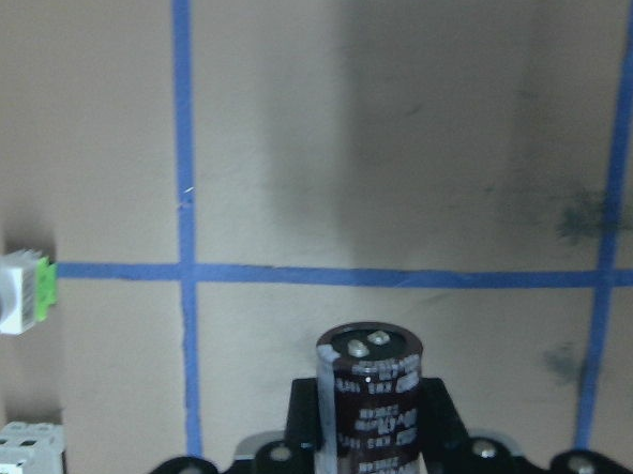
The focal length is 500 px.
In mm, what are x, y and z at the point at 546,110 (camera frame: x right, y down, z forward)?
(125, -68, 263)

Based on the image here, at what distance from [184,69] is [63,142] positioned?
81mm

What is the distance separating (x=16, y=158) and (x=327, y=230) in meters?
0.180

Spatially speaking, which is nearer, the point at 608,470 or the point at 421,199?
the point at 608,470

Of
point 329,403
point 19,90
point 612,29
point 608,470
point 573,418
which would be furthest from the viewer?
point 573,418

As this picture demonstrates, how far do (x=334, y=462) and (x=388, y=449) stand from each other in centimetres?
1.6

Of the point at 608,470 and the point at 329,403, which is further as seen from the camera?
the point at 329,403

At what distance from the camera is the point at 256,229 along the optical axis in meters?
0.285

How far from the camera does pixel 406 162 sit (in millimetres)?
273

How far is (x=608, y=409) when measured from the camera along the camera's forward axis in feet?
0.979

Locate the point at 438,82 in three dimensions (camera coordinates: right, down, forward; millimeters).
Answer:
(66, -83, 263)

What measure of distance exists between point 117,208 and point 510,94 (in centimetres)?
22.7

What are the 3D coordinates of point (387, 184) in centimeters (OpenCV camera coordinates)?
(4.0, -2.9, 27.6)

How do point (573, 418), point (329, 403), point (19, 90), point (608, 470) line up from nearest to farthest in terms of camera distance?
point (608, 470)
point (329, 403)
point (19, 90)
point (573, 418)

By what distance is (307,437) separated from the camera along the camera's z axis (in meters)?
0.123

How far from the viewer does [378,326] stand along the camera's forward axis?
154 millimetres

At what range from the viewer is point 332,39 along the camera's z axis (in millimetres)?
261

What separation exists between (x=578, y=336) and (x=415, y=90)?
0.568 ft

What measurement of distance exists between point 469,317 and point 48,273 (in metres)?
0.243

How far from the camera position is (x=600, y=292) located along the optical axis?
0.282m

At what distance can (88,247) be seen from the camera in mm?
291

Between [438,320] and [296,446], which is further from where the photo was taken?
[438,320]

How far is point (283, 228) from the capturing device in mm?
284
